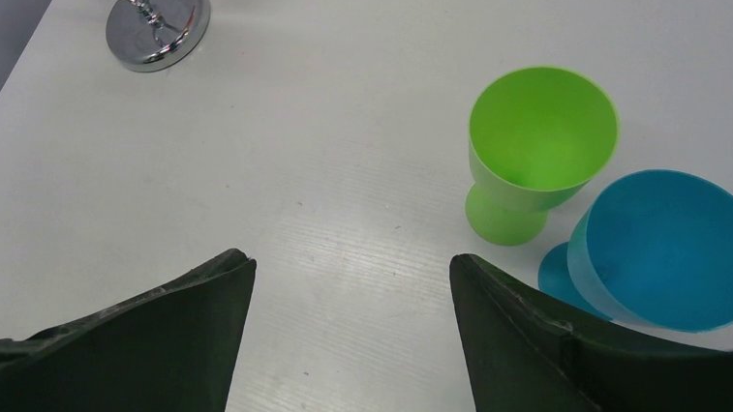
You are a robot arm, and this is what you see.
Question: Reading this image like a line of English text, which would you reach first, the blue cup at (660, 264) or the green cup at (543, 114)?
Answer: the green cup

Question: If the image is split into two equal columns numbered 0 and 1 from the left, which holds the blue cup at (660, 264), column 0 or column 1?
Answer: column 1

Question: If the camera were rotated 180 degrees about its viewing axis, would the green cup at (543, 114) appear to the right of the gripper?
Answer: no

